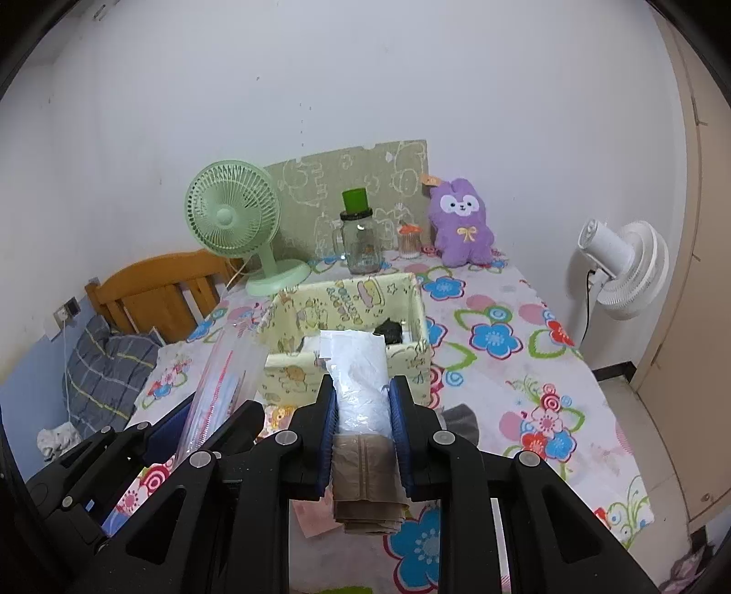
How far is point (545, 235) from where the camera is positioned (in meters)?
0.666

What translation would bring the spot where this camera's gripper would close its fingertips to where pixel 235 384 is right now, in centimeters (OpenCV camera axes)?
(-6.7, 0.0, 0.3)

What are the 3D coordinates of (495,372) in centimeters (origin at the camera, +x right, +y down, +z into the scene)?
(16.9, 7.6, 32.7)

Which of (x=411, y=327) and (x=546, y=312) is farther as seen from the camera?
(x=546, y=312)

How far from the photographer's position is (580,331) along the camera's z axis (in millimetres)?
670

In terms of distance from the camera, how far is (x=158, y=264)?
0.776m

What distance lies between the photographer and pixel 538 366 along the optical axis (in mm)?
317

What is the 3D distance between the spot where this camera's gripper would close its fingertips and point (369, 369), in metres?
0.018

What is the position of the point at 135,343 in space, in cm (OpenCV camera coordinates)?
(-87.8, 11.8, 81.8)

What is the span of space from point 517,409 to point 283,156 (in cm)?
72.4

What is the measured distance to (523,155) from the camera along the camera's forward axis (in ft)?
1.837

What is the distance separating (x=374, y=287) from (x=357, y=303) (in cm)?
3.5

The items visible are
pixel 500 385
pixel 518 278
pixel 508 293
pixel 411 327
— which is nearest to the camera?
pixel 500 385

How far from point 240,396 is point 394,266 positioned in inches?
21.58

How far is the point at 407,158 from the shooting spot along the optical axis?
2.000 ft

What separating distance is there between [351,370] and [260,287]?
0.583 m

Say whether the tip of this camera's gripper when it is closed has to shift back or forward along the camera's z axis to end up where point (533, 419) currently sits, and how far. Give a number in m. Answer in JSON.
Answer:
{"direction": "forward", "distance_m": 0.128}

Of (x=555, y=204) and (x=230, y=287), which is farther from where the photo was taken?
(x=230, y=287)

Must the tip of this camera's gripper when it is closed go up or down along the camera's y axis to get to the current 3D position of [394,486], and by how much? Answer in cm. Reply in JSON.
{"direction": "down", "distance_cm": 2.3}

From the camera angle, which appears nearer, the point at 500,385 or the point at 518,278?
the point at 500,385

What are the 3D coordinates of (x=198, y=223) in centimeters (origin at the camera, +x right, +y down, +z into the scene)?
(-35.2, -19.2, 50.3)

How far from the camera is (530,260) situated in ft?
2.343

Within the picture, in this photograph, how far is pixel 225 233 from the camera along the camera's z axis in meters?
0.505

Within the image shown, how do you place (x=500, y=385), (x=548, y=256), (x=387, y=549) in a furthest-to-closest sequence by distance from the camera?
(x=548, y=256) > (x=500, y=385) > (x=387, y=549)

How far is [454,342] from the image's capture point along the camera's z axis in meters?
0.391

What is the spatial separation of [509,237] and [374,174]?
1.319 ft

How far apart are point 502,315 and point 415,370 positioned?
0.782 ft
